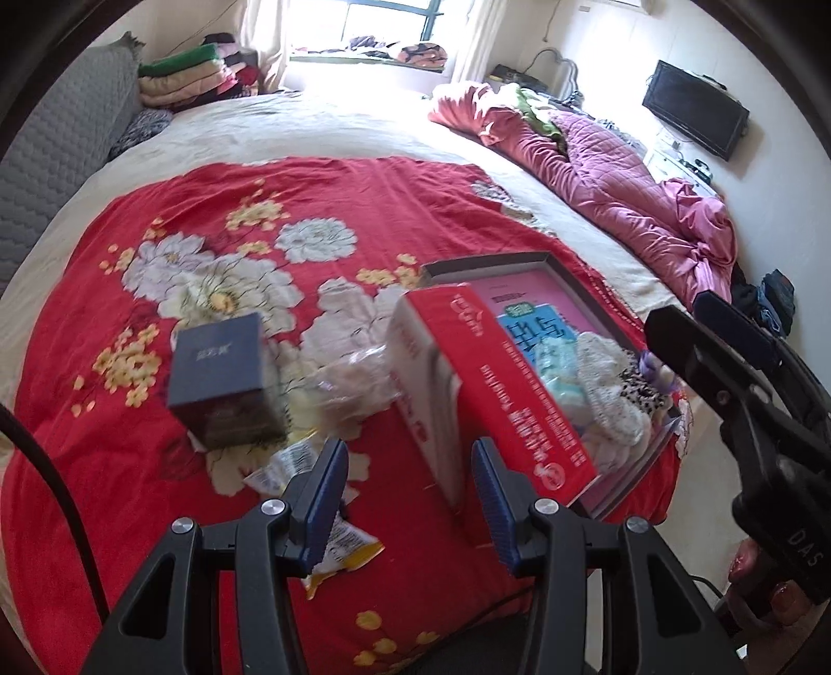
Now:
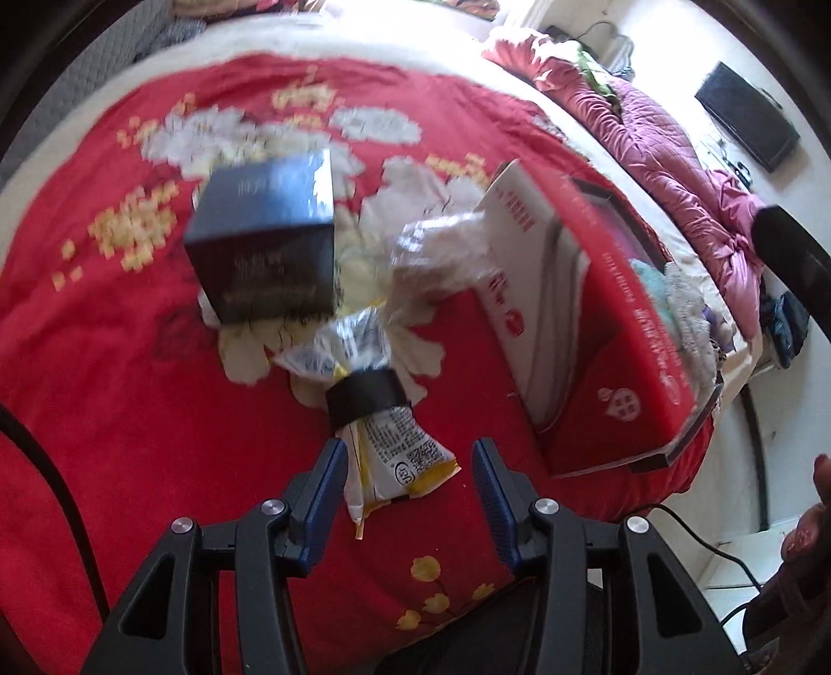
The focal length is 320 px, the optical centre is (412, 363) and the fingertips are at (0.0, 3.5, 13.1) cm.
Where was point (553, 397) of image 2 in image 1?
[455, 489]
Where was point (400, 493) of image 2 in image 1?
[338, 567]
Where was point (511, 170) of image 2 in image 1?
[401, 304]
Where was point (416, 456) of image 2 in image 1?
[343, 543]
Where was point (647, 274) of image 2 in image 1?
[559, 351]
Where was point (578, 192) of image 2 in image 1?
[471, 301]
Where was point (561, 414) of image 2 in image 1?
[463, 502]
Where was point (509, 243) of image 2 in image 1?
[405, 369]
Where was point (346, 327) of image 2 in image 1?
[288, 456]
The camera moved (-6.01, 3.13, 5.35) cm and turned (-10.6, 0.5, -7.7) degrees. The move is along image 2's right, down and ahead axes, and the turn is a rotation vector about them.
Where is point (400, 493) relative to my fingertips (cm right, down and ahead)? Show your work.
Match in image 1: (338, 567)
Lens distortion: too large to triangulate
Depth by eye ≈ 13.9 cm
Right of the camera ≈ -0.6 cm
Down from the camera ≈ 6.0 cm
Offset = (right, down, depth) - fingertips = (-0.6, 6.0, 13.9) - (0.0, 3.5, 13.1) = (-0.6, 2.5, 0.8) cm
Between the fingers? no
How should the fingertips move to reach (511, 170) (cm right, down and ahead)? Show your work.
Match in image 1: (401, 304)
Lens distortion: too large to triangulate
Depth by eye ≈ 15.7 cm
Right of the camera ≈ 5.9 cm
Down from the camera ≈ -11.4 cm
Offset = (right, down, depth) - fingertips = (5.9, -11.4, 15.7) - (0.0, 3.5, 13.1) = (5.9, -14.9, 2.6) cm
Between the fingers? no
